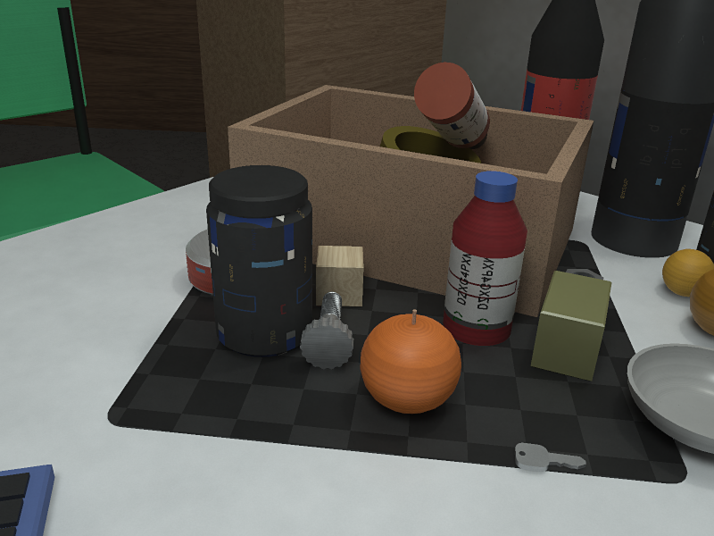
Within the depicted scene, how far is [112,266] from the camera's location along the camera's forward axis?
62.3 centimetres

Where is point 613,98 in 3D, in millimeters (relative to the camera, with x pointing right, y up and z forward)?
(378, 249, 986)

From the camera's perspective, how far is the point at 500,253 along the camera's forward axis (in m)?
0.486

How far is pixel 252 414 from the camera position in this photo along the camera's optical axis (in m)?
0.443

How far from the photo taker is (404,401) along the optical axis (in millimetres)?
421

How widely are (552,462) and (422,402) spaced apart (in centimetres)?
8.6

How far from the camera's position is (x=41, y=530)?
351 mm

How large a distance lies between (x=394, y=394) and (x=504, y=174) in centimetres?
18.7

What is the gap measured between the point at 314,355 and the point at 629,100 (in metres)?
0.391

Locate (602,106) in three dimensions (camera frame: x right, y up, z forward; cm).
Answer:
(36.8, 24.1, 100.1)

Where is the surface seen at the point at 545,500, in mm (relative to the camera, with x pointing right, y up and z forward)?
(109, -134, 387)

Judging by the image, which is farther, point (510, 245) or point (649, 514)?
point (510, 245)

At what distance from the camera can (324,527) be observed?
365 millimetres

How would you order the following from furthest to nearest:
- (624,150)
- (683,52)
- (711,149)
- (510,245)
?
(711,149) > (624,150) > (683,52) > (510,245)

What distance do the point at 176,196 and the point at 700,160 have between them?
1.823ft

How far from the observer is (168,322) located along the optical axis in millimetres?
539

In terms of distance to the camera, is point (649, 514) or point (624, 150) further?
point (624, 150)

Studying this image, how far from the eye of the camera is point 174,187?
2.823 m

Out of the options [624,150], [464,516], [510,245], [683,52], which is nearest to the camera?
[464,516]

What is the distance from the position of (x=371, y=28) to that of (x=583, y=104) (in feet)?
4.472

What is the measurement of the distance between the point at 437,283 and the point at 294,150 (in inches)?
6.82

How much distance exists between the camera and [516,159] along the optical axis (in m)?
0.705
